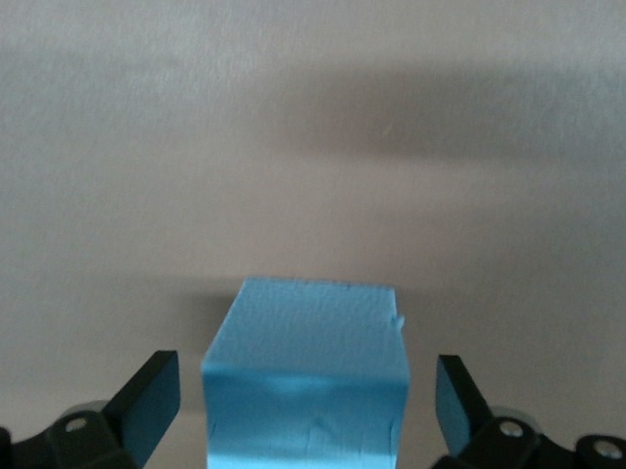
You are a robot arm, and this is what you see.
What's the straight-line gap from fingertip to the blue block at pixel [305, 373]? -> around 5.1 centimeters
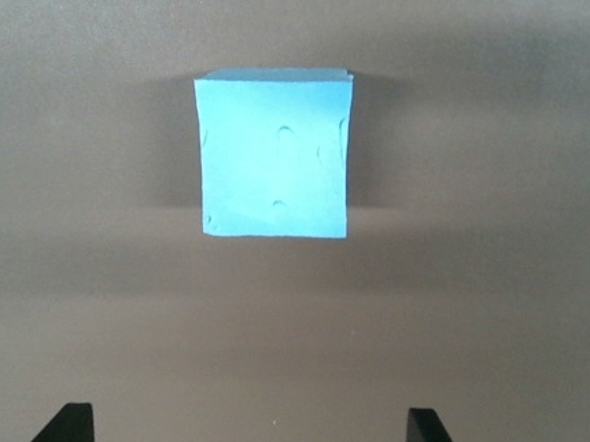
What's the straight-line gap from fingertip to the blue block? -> around 10.9 centimeters
